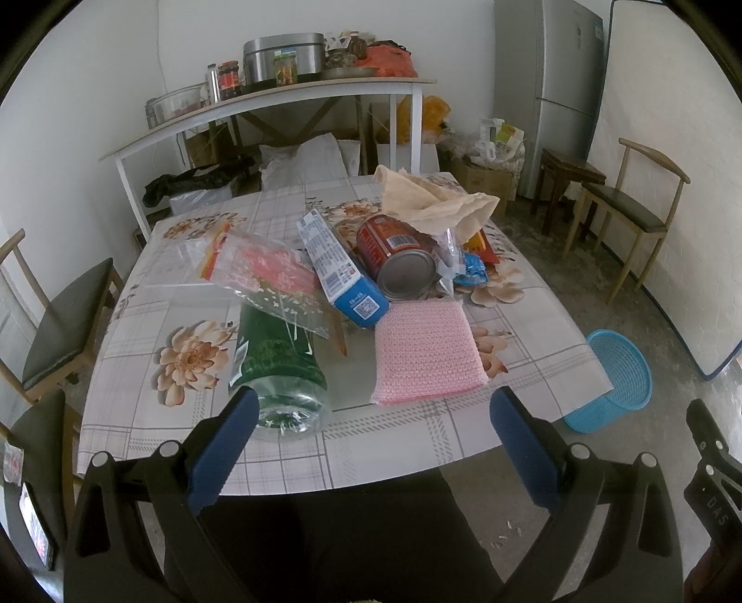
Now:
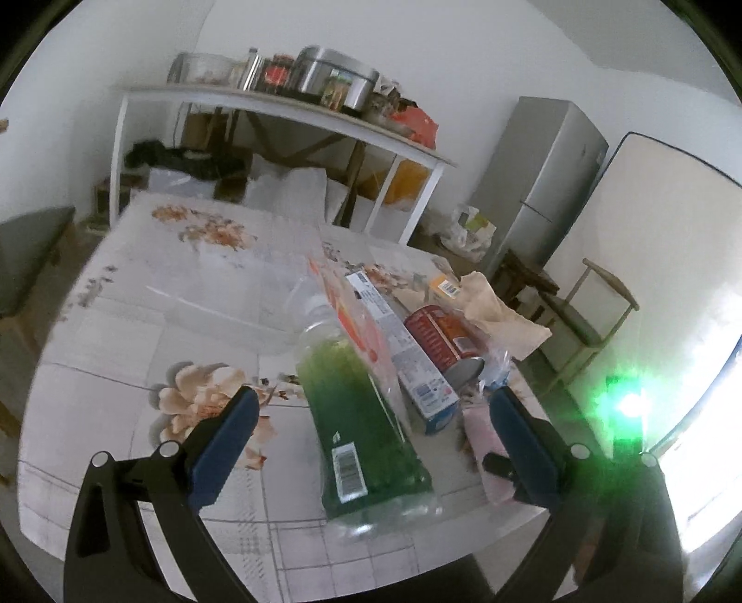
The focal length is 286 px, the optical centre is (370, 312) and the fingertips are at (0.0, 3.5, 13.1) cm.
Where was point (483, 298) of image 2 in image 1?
[397, 188]
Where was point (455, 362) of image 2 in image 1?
[386, 259]
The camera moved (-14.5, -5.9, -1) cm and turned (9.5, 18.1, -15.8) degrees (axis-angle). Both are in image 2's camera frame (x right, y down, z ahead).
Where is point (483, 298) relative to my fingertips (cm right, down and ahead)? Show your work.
In image 1: (397, 188)
Lens distortion: small
Without the rotation = (397, 188) rotated by (-9.5, -18.1, 15.8) degrees = (333, 240)
Shift in x = 333 - 483 = -150 px
Pixels from centre = 333 - 370 = -37 px
Depth = (focal length · move right - pixels from centre · move ahead) / shift = (286 · (-14.5) - (-37) · (-1)) / (-150) = (-4147 - 37) / (-150) = -4184 / (-150) = 27.9 cm
Right of the camera ≈ 11.7 cm
Down from the camera ≈ -1.4 cm
From the fingertips = (right, down, depth) - fingertips = (11.7, -1.4, 27.9) - (0.0, 3.5, 13.1) = (11.7, -4.9, 14.8) cm
Would closing now pinch that exact spot? no
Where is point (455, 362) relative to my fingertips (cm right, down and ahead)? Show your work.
In image 1: (386, 259)
Lens distortion: small
Without the rotation = (386, 259) rotated by (-9.5, -18.1, 15.8) degrees = (303, 300)
Shift in x = 303 - 455 = -152 px
Pixels from centre = 303 - 370 = -67 px
Depth = (focal length · move right - pixels from centre · move ahead) / shift = (286 · (-14.5) - (-67) · (-1)) / (-152) = (-4147 - 67) / (-152) = -4214 / (-152) = 27.7 cm
Right of the camera ≈ 8.6 cm
Down from the camera ≈ 5.1 cm
From the fingertips = (right, down, depth) - fingertips = (8.6, 5.1, 27.7) - (0.0, 3.5, 13.1) = (8.6, 1.6, 14.6) cm
Would closing now pinch that exact spot? no
